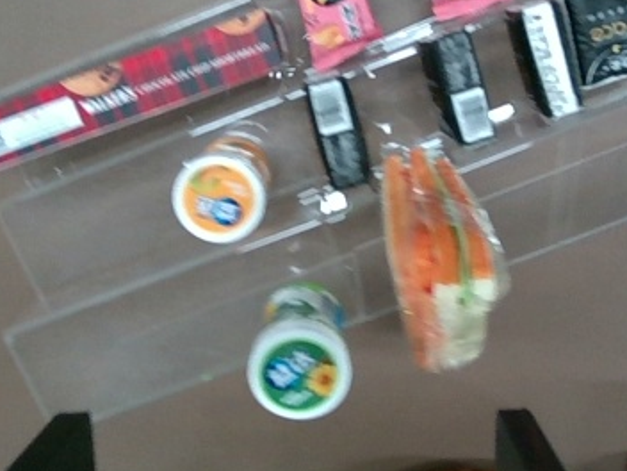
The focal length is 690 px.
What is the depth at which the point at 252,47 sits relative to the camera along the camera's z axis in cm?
45.8

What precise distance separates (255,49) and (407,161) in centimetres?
12.8

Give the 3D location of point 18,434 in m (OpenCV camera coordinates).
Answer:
(-0.275, 0.184, 0.666)

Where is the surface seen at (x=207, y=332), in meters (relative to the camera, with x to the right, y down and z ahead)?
(-0.091, 0.082, 0.604)

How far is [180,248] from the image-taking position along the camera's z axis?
0.606m

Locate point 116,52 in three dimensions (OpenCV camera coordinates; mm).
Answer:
(-162, -151, 564)

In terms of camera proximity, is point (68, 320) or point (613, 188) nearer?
point (613, 188)

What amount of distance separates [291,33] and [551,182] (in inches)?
10.15

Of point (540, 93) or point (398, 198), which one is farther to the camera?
point (540, 93)

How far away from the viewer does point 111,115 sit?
18.68 inches

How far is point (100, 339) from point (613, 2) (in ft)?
1.645

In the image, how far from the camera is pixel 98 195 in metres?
0.592

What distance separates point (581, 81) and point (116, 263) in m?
0.409

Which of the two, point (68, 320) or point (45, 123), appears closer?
point (45, 123)

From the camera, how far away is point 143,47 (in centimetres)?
56.2

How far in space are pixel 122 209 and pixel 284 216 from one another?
13.9cm

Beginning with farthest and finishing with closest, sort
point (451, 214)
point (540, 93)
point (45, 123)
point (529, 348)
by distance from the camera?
point (529, 348) → point (45, 123) → point (540, 93) → point (451, 214)

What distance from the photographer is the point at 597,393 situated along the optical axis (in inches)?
25.23

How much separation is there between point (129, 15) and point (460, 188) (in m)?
0.326

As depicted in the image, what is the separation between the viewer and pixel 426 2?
54.9 cm

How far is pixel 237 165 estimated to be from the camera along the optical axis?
0.420 meters

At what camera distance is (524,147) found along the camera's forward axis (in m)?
0.580

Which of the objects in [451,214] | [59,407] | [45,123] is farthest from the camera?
[59,407]
